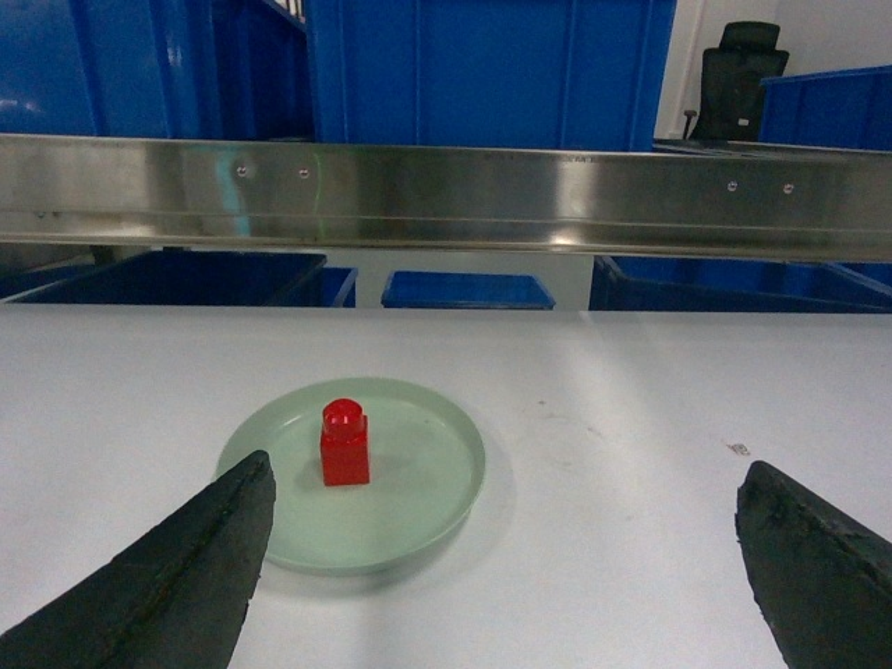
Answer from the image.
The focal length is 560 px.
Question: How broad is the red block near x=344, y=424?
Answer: 3.0 cm

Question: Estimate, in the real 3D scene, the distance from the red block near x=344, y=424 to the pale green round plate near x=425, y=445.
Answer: 7.9 cm

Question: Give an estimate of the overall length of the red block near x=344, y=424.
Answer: 5.9 cm

